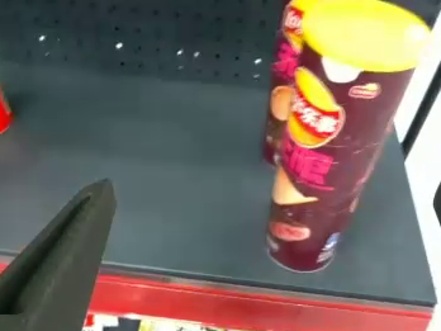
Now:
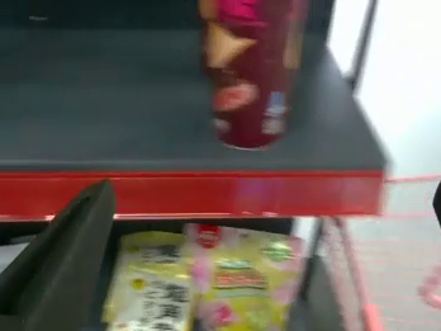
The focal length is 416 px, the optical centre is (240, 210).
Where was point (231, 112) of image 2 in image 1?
[286, 241]
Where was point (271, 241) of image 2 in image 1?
hidden
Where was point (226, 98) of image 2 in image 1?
[282, 230]
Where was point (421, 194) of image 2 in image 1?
out of view
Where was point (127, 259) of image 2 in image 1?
hidden
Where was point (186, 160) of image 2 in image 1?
[236, 277]
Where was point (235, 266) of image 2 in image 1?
hidden
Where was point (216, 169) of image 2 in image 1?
[263, 290]
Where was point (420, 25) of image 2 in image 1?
out of view
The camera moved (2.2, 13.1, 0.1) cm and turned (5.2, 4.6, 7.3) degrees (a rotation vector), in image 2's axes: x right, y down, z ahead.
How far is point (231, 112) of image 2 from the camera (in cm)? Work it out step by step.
Same point in image 1: (286, 241)
Lens distortion: small
Corrected for the turn = (286, 241) rotated by (-5.2, -4.6, -7.3) degrees = (259, 275)
Parallax in y = 275 - 112 = 163 px
Pixels from centre = 275 - 210 = 65 px
Depth = (focal length * move down - pixels from centre * move ahead) / parallax = (416 * 13.1 - 65 * 0.1) / 163 = (5449.6 - 6.5) / 163 = 5443.1 / 163 = 33.4 cm
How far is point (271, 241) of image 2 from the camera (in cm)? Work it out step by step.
Same point in image 1: hidden, so can't triangulate
Depth: about 59.0 cm
